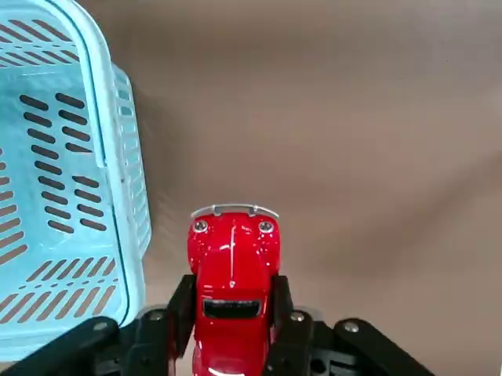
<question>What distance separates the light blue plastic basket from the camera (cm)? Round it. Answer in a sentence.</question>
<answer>It's roughly 44 centimeters from the lens.</answer>
